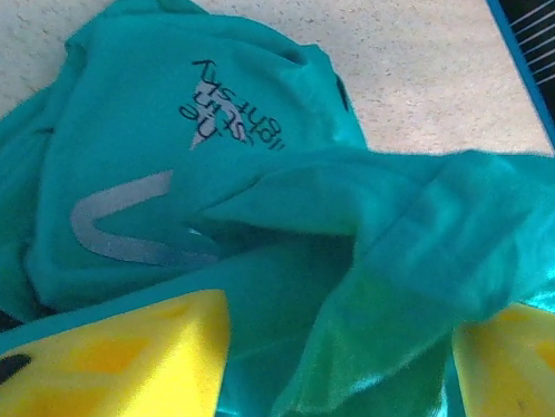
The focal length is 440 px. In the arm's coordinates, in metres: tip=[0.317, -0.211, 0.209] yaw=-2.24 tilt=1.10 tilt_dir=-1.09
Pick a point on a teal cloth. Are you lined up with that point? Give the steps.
Teal cloth: at (147, 172)
Where the gripper would land if lowered straight down: (340, 313)
Gap right in the picture ≈ -0.015 m
Gap up in the picture ≈ 0.083 m
Picture right, in the arm's axes = (cos(yaw), sin(yaw)) = (cos(-2.24), sin(-2.24)) = (-0.620, -0.784)
Picture up, in the arm's axes = (-sin(yaw), cos(yaw)) = (0.784, -0.620)
Move = gap right · picture right + gap up · picture up = -0.015 · (-0.620, -0.784) + 0.083 · (0.784, -0.620) = (0.074, -0.040) m
Goal = tip + move = (0.317, -0.211) + (0.074, -0.040) = (0.391, -0.251) m
Distance to move = √(0.074² + (-0.040)²) = 0.084 m
Lined up (within 0.02 m)? 0.084 ≥ 0.02, so no
